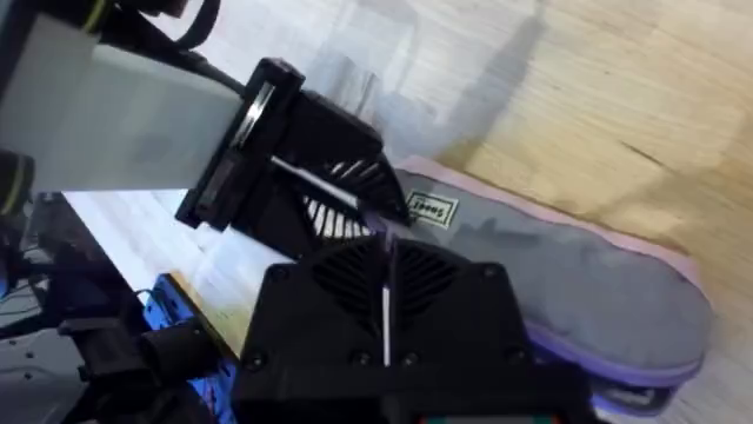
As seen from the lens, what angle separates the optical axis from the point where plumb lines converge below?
approx. 32 deg
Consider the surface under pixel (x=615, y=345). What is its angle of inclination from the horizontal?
approx. 42 deg
